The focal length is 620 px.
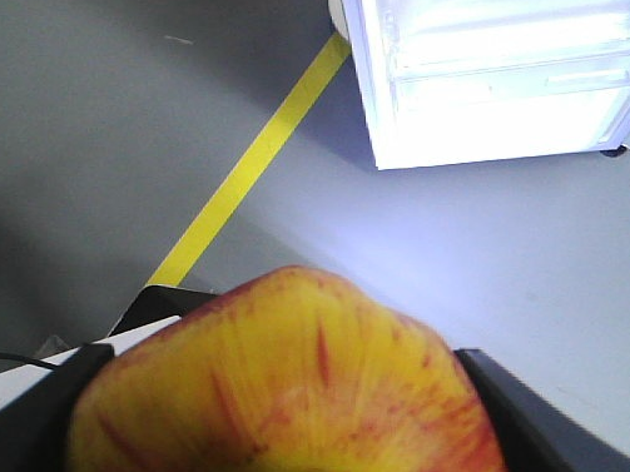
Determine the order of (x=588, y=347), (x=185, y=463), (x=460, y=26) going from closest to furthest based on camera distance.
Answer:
(x=185, y=463) → (x=460, y=26) → (x=588, y=347)

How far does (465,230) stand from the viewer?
1.064 meters

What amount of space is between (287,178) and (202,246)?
0.659ft

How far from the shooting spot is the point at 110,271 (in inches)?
45.10

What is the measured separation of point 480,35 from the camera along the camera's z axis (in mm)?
655

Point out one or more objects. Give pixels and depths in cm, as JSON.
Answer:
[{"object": "matte grey floor", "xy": [49, 107], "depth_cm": 129.7}, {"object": "apple", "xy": [302, 371], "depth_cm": 8.9}, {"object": "door", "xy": [490, 120], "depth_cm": 85.6}]

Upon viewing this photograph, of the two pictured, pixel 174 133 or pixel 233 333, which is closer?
pixel 233 333

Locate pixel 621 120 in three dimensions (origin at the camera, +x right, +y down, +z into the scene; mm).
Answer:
(411, -155, 863)

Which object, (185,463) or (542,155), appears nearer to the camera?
(185,463)

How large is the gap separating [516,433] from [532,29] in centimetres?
63.2

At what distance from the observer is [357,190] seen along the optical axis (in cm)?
111.8

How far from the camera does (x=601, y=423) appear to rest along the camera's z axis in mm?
947

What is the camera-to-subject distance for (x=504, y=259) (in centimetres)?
103.9

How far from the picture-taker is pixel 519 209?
1.060 metres

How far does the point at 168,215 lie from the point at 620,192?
78.4 centimetres

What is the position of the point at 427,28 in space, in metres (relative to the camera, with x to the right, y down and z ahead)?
(0.113, -0.210, 0.636)

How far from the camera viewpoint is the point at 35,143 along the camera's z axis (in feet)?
4.175

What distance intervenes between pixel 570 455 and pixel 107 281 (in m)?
1.135
